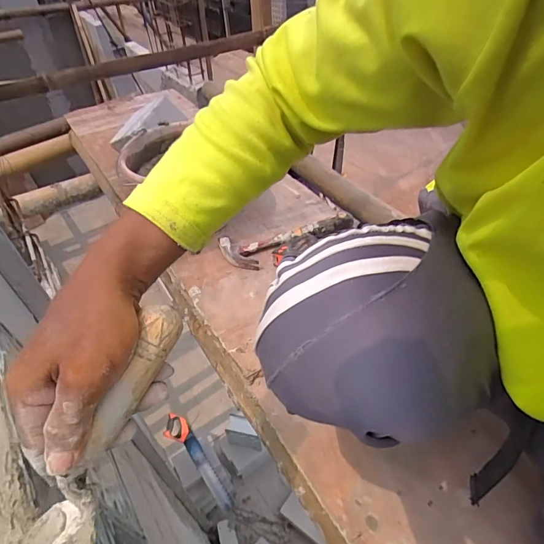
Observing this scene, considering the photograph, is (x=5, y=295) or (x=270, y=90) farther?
(x=5, y=295)

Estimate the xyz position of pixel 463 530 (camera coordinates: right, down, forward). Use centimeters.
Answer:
(22.7, 30.5, 45.2)

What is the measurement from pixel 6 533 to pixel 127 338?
0.625 ft

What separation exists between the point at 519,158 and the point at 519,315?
0.100 m

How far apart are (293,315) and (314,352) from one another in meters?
0.024

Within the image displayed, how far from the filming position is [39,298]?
0.656 meters

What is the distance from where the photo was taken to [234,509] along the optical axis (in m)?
2.168

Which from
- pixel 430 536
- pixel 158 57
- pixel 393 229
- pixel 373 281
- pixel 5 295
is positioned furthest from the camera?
pixel 158 57

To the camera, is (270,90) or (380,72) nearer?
(380,72)

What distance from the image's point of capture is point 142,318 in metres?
0.249

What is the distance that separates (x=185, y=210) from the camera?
0.870 ft

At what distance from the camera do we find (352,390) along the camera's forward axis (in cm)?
18.8

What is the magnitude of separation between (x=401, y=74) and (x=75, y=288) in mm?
221

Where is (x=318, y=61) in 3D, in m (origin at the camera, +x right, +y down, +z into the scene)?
(0.029, -0.129, 0.233)

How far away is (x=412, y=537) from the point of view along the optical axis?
446 millimetres

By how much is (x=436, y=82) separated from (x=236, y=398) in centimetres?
54.1

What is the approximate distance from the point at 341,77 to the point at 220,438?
96.96 inches

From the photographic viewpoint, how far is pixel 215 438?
243.5 centimetres

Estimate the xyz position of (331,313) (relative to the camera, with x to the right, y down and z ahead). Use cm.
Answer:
(3.1, 2.1, 19.7)

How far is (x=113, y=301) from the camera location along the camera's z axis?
9.02 inches

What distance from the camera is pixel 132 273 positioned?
0.249 meters

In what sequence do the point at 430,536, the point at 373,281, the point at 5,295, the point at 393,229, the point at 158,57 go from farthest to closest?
the point at 158,57 → the point at 5,295 → the point at 430,536 → the point at 393,229 → the point at 373,281

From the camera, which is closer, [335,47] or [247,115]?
[335,47]
